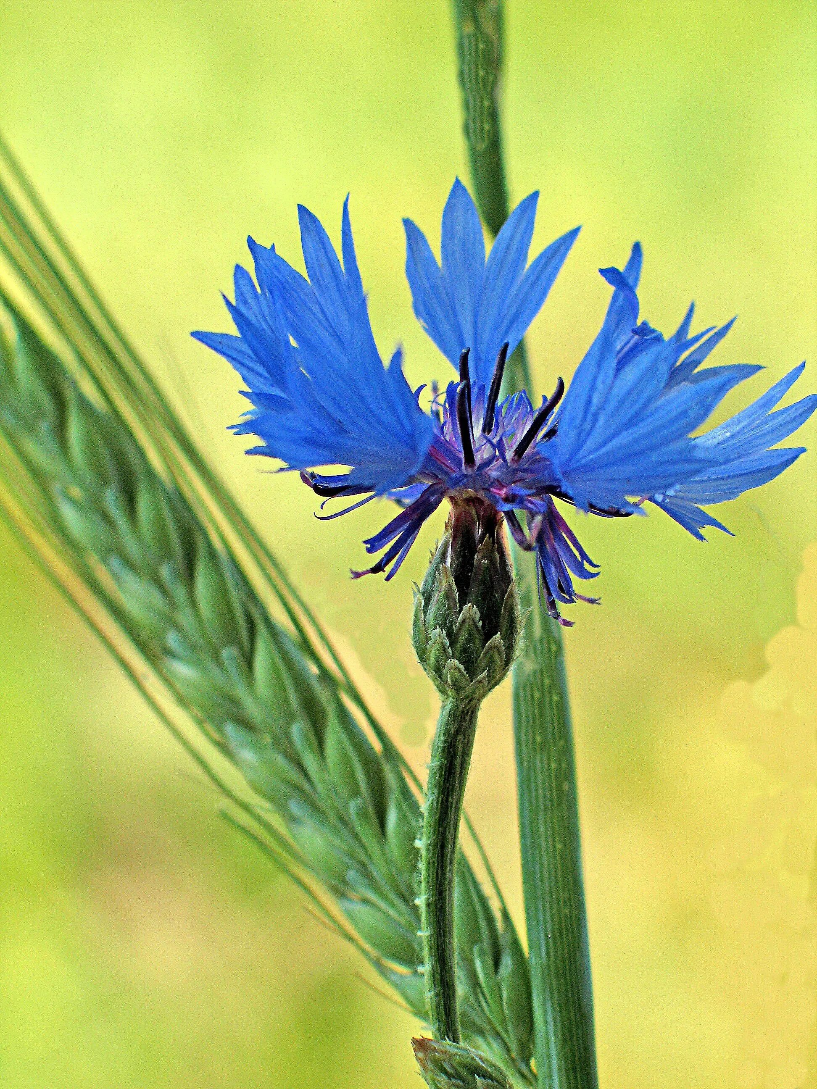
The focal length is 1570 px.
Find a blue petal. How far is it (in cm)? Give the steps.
Position in the image: (322, 367)
Opposite edges: (251, 241), (381, 491)
Apparent size = √((381 − 251)² + (491 − 241)²) = 282 px
Physical size ≈ 1.9 cm
Distance from the camera = focal length × physical size ÷ apparent size = 1570 × 1.9 ÷ 282 = 10.6 cm
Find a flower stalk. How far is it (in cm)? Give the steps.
Position in the image: (461, 679)
Opposite edges: (435, 1032), (474, 501)
Apparent size = √((474 − 435)² + (1032 − 501)²) = 532 px
Physical size ≈ 3.8 cm
Distance from the camera = focal length × physical size ÷ apparent size = 1570 × 3.8 ÷ 532 = 11.2 cm
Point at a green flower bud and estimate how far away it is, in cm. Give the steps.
Position in the image: (467, 606)
Opposite edges: (463, 697), (474, 501)
Apparent size = √((474 − 463)² + (697 − 501)²) = 196 px
Physical size ≈ 1.4 cm
Distance from the camera = focal length × physical size ÷ apparent size = 1570 × 1.4 ÷ 196 = 11.2 cm
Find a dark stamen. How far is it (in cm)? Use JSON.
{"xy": [495, 390], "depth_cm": 12.0}
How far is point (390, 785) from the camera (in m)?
0.156
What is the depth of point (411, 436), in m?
0.106
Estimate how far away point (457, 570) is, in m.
0.113
